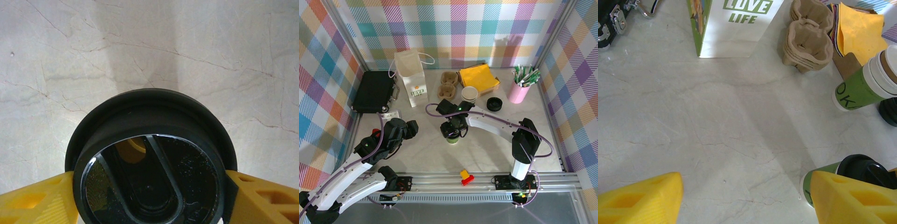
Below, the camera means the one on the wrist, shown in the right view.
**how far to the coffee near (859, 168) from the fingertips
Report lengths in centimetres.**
20.1

